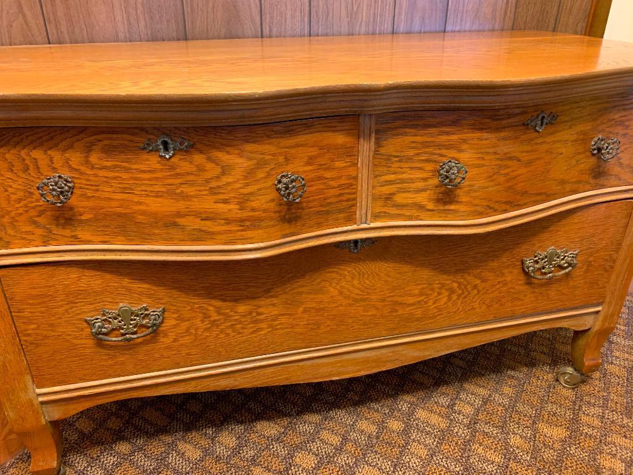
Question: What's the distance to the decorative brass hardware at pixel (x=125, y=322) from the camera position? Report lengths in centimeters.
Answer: 100.4 centimetres

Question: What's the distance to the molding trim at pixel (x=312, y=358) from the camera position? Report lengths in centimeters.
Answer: 112.2 centimetres

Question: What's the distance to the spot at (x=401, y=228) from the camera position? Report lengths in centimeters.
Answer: 102.1 centimetres

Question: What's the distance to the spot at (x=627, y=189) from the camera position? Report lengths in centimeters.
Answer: 113.4 centimetres

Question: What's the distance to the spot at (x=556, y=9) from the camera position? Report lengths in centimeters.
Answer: 144.0 centimetres

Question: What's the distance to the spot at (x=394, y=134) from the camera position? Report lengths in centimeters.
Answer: 96.0 centimetres

